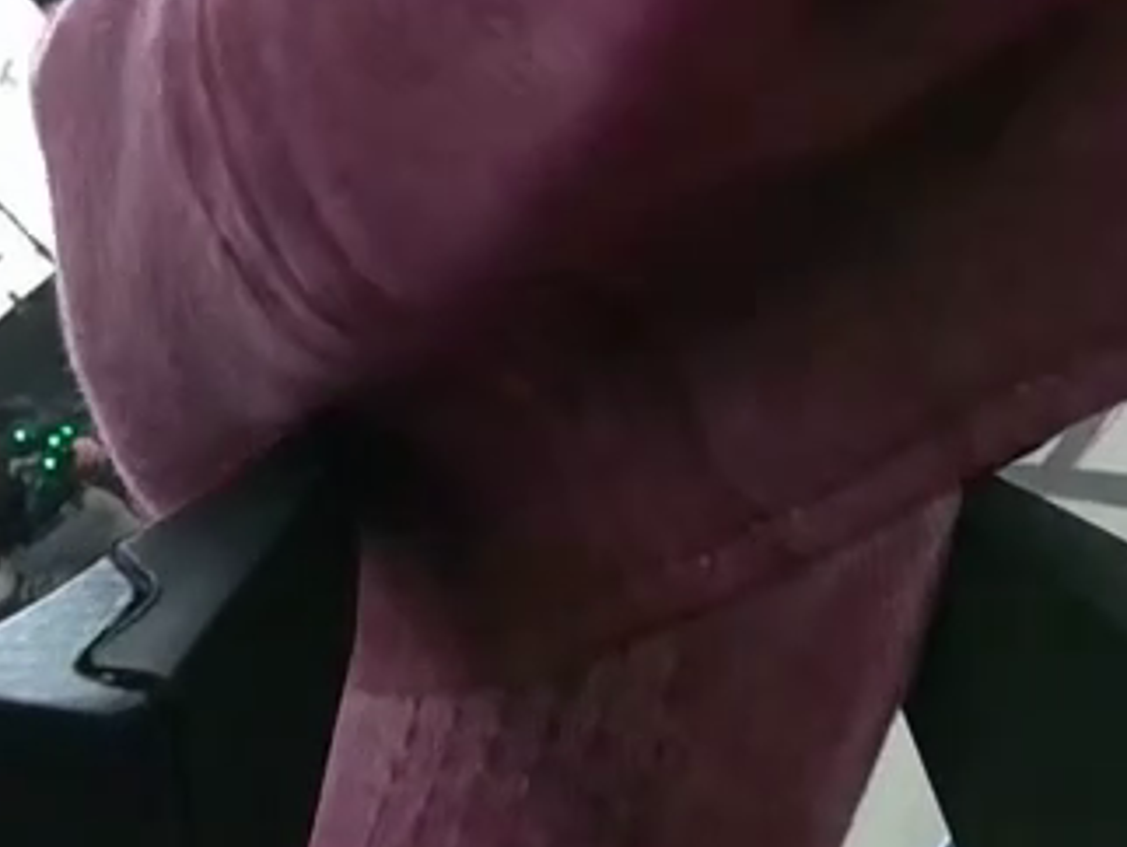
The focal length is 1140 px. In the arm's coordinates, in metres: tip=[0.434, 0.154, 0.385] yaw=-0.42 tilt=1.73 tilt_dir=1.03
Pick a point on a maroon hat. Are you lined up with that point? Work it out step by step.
Maroon hat: at (754, 85)
Going straight down, the gripper lands at: (645, 483)
Error right in the image ≈ 0.026 m
Error up in the image ≈ -0.028 m, ignoring height (the point only appears above the landing spot because of the viewpoint)
Image right, in the arm's axes = (cos(yaw), sin(yaw)) = (cos(-0.42), sin(-0.42)) = (0.913, -0.408)
Image up, in the arm's axes = (-sin(yaw), cos(yaw)) = (0.408, 0.913)
Move = error right × image right + error up × image up = 0.026 × (0.913, -0.408) + (-0.028) × (0.408, 0.913) = (0.012, -0.036) m
Goal = tip + move = (0.434, 0.154) + (0.012, -0.036) = (0.446, 0.118) m
Length of the move = √(0.012² + (-0.036)²) = 0.038 m
Lined up (within 0.02 m)? 0.038 ≥ 0.02, so no
